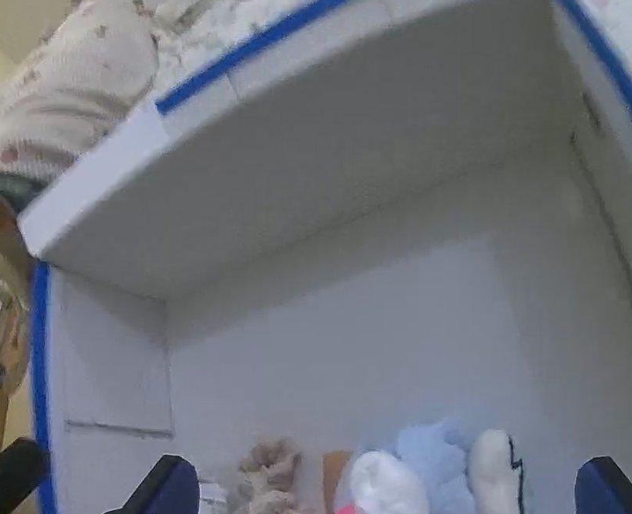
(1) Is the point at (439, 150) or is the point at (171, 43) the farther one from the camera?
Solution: As for the point at (439, 150) and the point at (171, 43), the farther away is the point at (171, 43).
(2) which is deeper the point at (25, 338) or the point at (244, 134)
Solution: Of the pair the point at (25, 338) and the point at (244, 134), the one farther out is the point at (25, 338).
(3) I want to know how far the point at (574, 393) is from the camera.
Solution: The picture puts the point at (574, 393) at a depth of 7.9 inches.
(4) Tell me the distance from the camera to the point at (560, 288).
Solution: In camera coordinates, the point at (560, 288) has a depth of 8.7 inches.
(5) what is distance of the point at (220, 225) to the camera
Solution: Looking through the camera, the point at (220, 225) is about 11.6 inches away.
